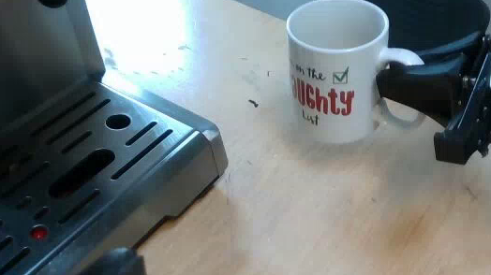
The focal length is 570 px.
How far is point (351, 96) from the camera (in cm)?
44.3
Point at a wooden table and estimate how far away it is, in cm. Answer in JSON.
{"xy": [307, 220], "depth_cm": 47.6}
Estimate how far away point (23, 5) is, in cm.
39.1
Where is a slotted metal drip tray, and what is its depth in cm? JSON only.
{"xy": [83, 173], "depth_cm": 41.2}
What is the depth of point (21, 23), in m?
0.397
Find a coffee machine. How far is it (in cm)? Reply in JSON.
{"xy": [40, 51], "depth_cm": 42.4}
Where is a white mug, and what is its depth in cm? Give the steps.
Position in the image: (335, 71)
Endpoints: (298, 7), (374, 107)
Apparent span = √((374 − 298)² + (107 − 7)²) = 126 px
Physical span ≈ 10.2 cm
Distance = focal length × physical span / apparent span = 570 × 10.2 / 126 = 46.1 cm
